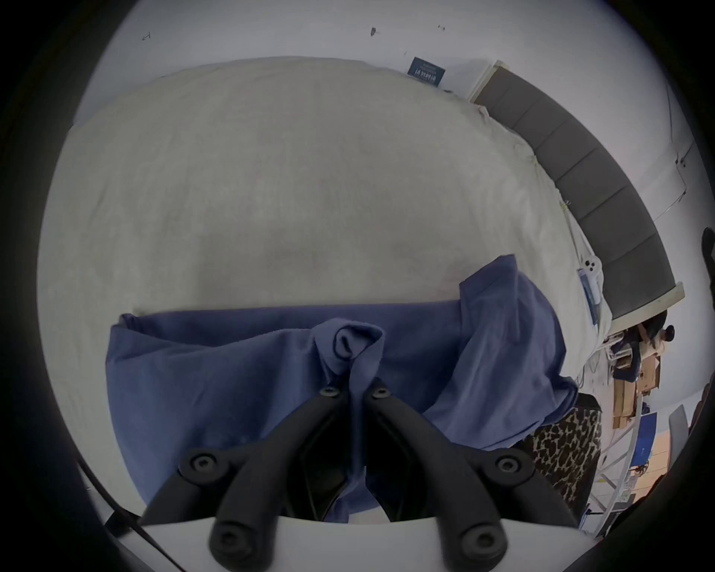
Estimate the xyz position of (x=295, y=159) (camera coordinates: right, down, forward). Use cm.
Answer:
(-6.7, -13.5, 19.1)

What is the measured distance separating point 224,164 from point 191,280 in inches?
5.02

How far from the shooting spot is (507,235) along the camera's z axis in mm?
262

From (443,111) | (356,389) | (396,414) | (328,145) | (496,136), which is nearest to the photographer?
(396,414)

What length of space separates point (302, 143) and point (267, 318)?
20.1cm

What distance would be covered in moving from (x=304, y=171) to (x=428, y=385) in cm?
22.7

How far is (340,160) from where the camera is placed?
20.8cm

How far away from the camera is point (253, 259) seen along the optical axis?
5.73 inches

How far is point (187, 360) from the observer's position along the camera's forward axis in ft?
0.34

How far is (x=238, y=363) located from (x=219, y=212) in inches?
4.94

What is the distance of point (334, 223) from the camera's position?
17.7 cm

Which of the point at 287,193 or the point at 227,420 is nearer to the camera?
the point at 227,420

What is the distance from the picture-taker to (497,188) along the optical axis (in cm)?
30.7

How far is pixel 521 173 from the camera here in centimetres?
39.1

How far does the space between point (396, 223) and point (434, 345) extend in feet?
0.39

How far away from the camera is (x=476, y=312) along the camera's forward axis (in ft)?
0.50

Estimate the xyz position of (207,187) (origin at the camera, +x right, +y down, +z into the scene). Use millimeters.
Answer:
(-142, -94, 152)

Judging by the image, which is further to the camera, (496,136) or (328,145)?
(496,136)

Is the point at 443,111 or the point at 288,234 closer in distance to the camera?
the point at 288,234

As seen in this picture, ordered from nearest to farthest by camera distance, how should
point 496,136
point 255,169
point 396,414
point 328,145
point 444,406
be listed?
point 396,414 < point 444,406 < point 255,169 < point 328,145 < point 496,136

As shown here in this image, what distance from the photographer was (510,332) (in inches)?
5.57

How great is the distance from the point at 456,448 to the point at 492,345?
113mm

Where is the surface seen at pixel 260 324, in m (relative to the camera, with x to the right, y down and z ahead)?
(-0.066, 0.025, 0.131)
